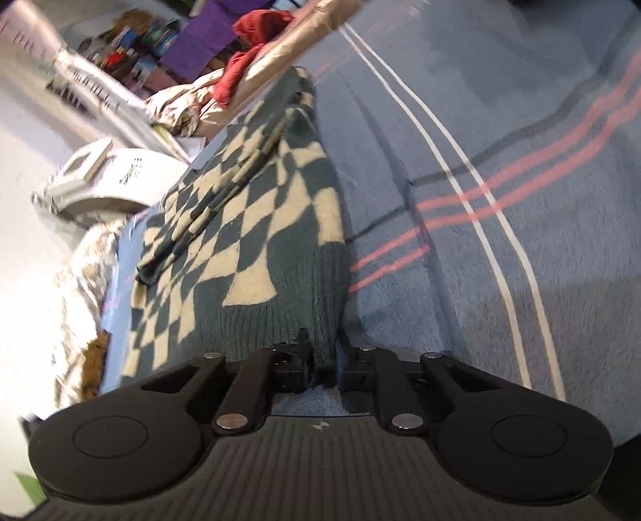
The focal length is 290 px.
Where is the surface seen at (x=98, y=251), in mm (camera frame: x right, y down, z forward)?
(-764, -38, 819)

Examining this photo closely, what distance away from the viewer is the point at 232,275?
0.837ft

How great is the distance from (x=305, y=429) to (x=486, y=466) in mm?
37

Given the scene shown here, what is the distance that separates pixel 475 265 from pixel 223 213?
32.0 centimetres

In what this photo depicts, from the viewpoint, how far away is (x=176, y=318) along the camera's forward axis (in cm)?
32.3

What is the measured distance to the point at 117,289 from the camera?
769 mm

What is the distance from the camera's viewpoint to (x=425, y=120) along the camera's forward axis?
18.8cm

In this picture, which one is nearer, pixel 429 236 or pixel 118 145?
pixel 429 236

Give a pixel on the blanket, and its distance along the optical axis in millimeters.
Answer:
[481, 200], 132 millimeters

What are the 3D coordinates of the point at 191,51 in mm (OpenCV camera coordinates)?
(-936, -1521, 1603)

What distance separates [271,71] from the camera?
1.009m

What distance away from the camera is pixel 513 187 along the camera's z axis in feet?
0.401

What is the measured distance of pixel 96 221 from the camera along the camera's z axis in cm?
100.2

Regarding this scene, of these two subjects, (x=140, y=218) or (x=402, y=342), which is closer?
(x=402, y=342)

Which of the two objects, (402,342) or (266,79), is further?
(266,79)

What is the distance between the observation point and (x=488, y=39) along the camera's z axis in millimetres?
170

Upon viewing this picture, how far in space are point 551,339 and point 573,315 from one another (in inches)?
0.52

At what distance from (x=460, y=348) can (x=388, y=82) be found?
245 millimetres
